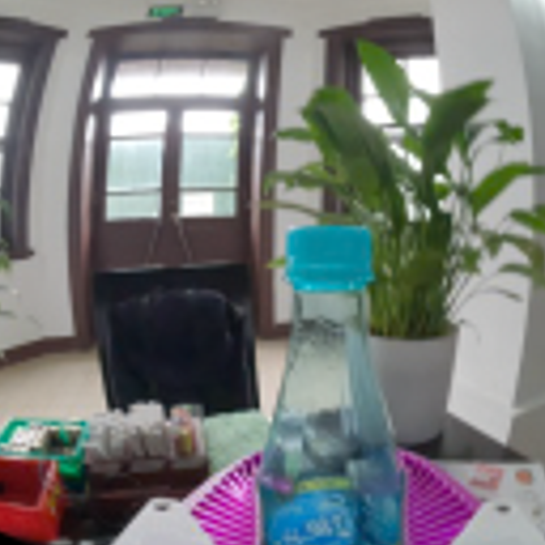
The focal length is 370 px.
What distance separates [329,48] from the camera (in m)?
3.09

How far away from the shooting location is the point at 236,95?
3331mm

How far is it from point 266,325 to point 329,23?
3.09 metres

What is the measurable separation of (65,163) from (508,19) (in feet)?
10.42

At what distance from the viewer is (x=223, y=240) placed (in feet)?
11.64

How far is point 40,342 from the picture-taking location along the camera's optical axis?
2.82 meters

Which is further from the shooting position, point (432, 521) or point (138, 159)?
point (138, 159)

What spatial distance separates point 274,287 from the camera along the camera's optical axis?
3.41 meters

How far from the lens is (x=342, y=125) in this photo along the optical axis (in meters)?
0.43

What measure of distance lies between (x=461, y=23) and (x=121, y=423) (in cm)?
155.2

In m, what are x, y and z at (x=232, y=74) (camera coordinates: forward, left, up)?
(3.286, 0.462, 1.947)

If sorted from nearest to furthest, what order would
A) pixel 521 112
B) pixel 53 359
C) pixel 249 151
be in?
pixel 521 112 < pixel 53 359 < pixel 249 151

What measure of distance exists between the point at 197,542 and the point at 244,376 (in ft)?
2.72

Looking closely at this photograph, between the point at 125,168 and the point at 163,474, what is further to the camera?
the point at 125,168

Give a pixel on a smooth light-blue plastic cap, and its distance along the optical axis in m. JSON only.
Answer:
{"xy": [329, 253], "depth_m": 0.103}

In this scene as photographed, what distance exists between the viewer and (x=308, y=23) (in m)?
3.07

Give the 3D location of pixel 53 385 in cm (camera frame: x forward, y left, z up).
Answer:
(221.8, 160.2, -74.8)

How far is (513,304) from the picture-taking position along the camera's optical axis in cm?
93.6
